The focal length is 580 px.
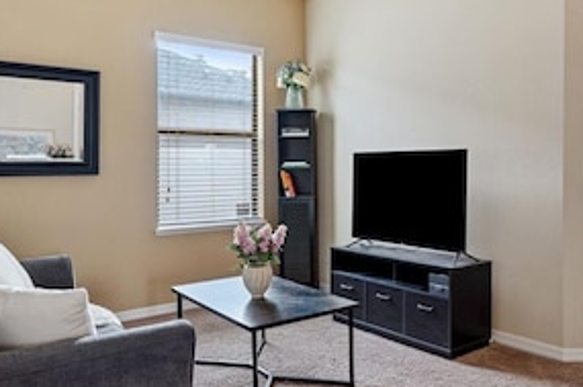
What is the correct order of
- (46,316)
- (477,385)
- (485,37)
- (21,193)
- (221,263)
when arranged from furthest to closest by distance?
(221,263) > (21,193) > (485,37) > (477,385) > (46,316)

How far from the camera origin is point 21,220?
4362mm

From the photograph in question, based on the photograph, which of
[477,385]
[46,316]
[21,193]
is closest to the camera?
[46,316]

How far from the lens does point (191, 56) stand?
502cm

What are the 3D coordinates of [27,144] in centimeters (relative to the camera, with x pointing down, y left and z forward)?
(-35, 170, 438)

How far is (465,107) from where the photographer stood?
12.7 feet

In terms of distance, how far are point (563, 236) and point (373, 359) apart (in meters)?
1.37

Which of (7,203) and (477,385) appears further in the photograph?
(7,203)

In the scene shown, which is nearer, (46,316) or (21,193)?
(46,316)

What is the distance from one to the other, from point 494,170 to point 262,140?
2.39 meters

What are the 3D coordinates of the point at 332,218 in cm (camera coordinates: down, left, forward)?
(21, -41, 527)

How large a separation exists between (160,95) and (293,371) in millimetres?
2529

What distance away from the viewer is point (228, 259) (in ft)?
17.0

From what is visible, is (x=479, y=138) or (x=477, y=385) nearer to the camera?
(x=477, y=385)

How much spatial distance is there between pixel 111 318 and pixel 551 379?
7.48ft

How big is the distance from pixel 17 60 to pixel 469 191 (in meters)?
3.15

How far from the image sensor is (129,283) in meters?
4.78

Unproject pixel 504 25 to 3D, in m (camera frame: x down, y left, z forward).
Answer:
(-1.09, -1.39, 3.53)

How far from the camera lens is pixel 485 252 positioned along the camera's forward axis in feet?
12.3

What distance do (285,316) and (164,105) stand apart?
2545 mm

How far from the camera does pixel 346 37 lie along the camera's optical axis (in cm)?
500

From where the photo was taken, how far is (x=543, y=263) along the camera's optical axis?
337cm

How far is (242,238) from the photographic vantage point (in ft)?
10.9
